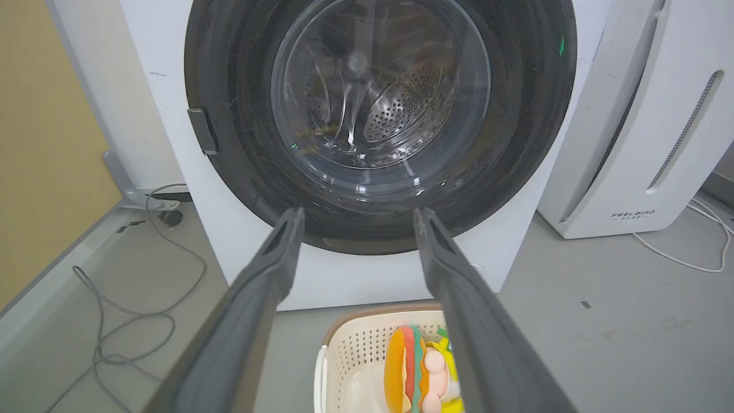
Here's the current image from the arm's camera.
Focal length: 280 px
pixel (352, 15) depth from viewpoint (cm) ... 35.3
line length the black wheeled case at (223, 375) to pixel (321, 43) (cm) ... Not in this picture.
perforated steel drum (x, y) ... (401, 112)
